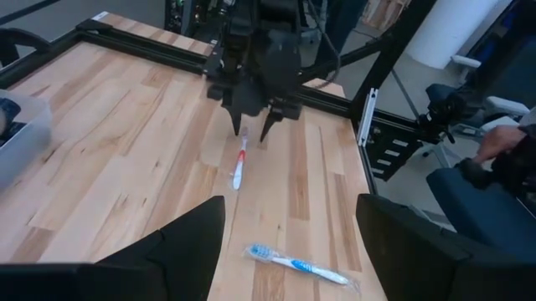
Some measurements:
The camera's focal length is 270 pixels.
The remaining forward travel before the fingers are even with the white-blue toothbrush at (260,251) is 23cm.
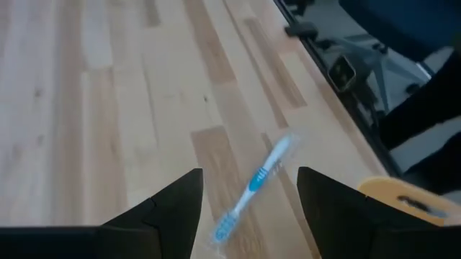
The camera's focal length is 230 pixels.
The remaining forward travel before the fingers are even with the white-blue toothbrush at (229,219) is 11cm.
